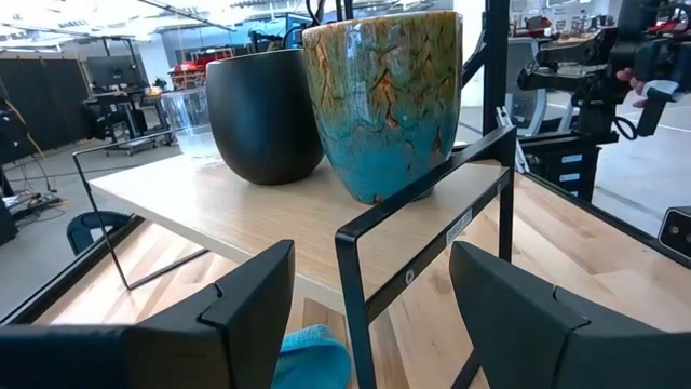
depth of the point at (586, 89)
76.2 centimetres
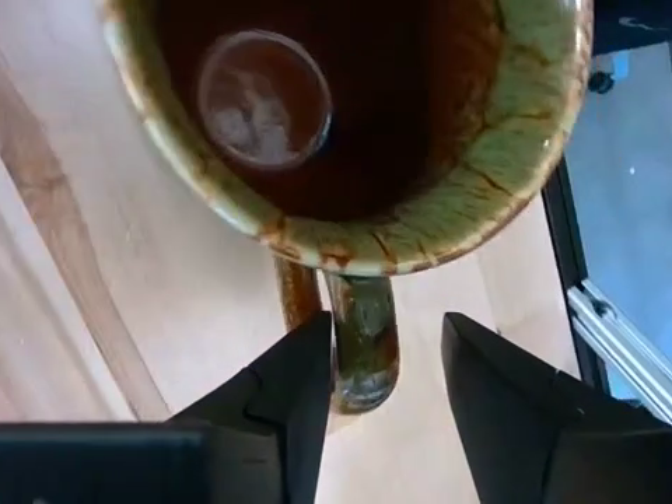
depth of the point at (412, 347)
24.3 centimetres
